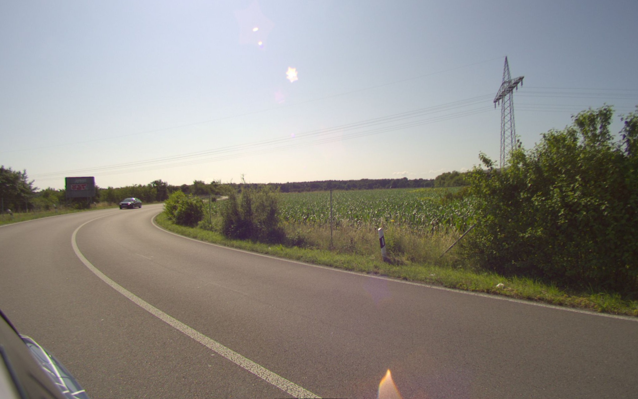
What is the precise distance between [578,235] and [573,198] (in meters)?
0.67

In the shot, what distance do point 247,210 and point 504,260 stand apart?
9847mm

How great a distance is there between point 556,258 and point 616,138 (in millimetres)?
2258

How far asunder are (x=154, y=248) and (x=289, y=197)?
5.48 m

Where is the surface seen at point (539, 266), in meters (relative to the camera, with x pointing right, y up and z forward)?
(4.45, -1.31, 6.55)

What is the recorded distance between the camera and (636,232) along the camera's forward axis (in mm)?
5430

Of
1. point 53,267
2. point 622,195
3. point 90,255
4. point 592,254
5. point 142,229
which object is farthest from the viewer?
point 142,229

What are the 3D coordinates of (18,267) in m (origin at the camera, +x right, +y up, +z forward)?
(-7.26, -1.65, 8.14)

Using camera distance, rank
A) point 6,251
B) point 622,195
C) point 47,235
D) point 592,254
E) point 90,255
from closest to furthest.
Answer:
point 622,195
point 592,254
point 90,255
point 6,251
point 47,235

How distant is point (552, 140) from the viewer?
6139 mm

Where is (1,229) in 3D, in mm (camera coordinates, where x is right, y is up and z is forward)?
(-17855, -1744, 18924)

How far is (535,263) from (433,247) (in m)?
2.33

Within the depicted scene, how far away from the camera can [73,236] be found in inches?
600

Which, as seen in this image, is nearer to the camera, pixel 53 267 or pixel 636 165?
pixel 636 165

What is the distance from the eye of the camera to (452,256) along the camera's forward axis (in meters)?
7.90

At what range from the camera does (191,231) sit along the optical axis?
1713 cm

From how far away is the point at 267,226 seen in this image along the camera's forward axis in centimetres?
1308

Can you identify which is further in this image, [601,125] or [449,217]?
[449,217]

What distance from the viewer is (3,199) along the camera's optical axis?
5641cm

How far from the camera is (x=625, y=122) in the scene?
5583mm

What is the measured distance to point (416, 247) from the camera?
897 centimetres

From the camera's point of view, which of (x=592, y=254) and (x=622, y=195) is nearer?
(x=622, y=195)

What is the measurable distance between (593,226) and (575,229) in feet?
0.98
